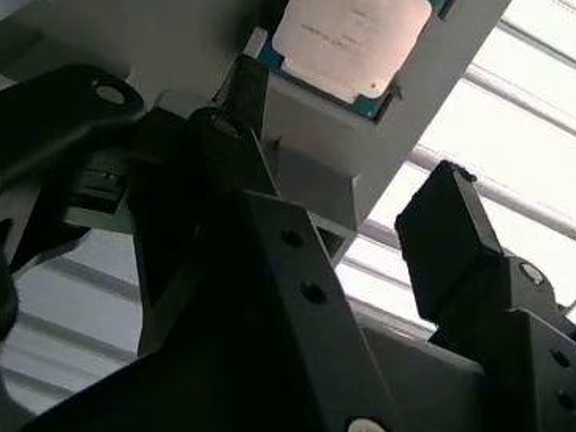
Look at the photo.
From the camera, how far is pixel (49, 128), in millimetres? 91 millimetres
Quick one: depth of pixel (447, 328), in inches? 5 inches
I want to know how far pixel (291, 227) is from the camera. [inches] 3 inches
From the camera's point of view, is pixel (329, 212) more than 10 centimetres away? Yep
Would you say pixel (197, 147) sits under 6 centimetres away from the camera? Nope
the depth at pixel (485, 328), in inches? 4 inches
